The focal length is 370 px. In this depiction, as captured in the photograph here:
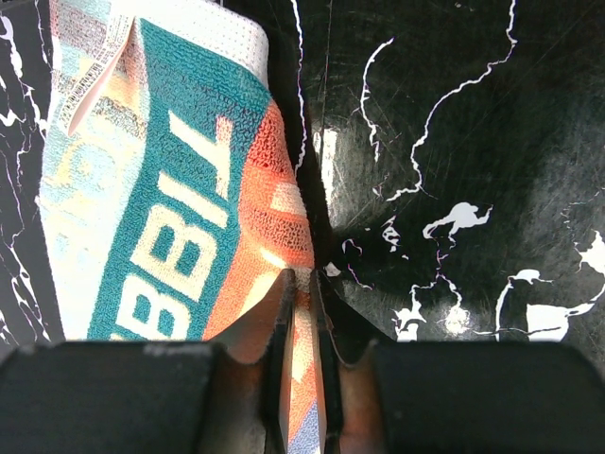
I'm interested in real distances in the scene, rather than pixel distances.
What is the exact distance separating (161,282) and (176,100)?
0.273ft

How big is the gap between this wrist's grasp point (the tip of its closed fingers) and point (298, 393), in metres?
0.049

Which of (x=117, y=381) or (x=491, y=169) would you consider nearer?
(x=117, y=381)

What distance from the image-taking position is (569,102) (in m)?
0.107

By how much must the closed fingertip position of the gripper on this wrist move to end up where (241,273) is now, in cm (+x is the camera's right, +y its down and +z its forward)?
(-2.5, -0.2, 0.6)

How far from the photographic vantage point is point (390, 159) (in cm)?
13.3

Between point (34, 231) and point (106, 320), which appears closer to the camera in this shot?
point (106, 320)

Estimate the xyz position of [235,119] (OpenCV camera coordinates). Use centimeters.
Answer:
(-2.5, -4.0, 13.1)

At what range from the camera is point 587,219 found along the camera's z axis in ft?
0.375

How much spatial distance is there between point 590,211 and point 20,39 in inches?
10.26

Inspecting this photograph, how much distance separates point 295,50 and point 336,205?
59 millimetres

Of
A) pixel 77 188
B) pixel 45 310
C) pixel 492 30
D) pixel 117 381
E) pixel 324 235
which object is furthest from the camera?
pixel 45 310

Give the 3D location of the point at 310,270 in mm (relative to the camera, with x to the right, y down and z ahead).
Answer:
(2, 15, 143)

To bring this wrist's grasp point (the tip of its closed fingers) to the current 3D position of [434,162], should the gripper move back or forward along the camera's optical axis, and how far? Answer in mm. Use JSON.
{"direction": "back", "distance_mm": 22}

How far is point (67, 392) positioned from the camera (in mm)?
32

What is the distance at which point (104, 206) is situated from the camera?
181mm

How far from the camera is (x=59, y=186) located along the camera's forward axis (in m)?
0.192

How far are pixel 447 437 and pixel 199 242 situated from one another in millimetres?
143

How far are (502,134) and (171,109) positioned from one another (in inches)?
4.77

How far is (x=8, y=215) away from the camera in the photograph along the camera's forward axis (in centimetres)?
23.9

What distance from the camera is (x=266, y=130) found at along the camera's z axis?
0.129m

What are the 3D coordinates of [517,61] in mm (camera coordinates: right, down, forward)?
(63, -51, 109)

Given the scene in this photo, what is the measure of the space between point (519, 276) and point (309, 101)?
0.097 metres

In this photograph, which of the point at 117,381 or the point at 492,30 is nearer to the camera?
the point at 117,381

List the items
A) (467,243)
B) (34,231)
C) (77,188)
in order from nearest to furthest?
(467,243), (77,188), (34,231)

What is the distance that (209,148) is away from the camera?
0.143m

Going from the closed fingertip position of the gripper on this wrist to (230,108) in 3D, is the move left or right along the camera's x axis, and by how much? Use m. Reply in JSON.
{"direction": "left", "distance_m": 0.025}
